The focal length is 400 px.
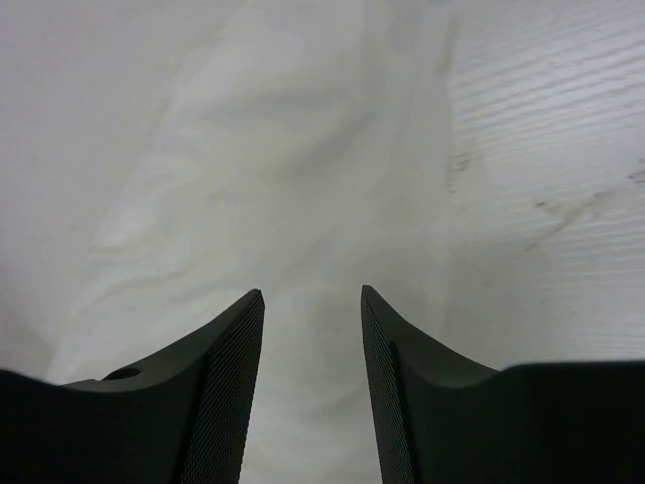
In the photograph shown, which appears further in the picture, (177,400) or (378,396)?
(378,396)

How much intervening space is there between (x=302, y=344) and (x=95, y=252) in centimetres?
17.0

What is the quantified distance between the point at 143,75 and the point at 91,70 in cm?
4.8

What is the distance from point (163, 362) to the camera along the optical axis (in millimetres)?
82

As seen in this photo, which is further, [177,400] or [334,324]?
[334,324]

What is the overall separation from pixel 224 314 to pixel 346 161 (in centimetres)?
10.5

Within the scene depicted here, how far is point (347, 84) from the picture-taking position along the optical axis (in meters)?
0.19

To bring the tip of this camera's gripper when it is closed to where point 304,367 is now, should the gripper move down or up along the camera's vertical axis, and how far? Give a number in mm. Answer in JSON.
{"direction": "down", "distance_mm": 48}

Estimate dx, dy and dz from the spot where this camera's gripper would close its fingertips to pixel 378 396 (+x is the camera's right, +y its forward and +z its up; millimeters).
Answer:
(20, -37, -24)

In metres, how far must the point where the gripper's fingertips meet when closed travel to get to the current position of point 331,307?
0.06

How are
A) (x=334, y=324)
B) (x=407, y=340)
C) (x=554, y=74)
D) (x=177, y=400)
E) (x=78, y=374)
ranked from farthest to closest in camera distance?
(x=78, y=374)
(x=334, y=324)
(x=554, y=74)
(x=407, y=340)
(x=177, y=400)

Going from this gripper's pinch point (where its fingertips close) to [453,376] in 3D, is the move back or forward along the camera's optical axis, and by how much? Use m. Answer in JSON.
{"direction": "back", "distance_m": 0.081}

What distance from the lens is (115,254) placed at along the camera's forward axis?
0.27 meters

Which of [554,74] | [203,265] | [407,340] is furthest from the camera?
[203,265]

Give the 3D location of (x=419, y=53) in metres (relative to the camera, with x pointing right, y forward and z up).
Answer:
(0.042, 0.172, 0.084)

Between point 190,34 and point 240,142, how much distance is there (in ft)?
0.23

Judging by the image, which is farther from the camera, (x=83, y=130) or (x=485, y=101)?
(x=83, y=130)

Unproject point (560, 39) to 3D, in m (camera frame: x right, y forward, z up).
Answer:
(0.091, 0.151, 0.079)

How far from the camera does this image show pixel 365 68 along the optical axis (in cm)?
18.3

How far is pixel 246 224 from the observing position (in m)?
0.22

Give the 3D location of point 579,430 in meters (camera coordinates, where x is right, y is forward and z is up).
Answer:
(0.020, 0.030, -0.014)

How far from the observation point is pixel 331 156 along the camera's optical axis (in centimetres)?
19.6

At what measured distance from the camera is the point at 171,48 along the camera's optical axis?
0.23 meters

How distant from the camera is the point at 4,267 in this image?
1.087 ft

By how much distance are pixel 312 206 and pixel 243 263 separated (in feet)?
0.18

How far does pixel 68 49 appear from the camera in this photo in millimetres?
263

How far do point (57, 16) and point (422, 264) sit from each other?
0.29 meters
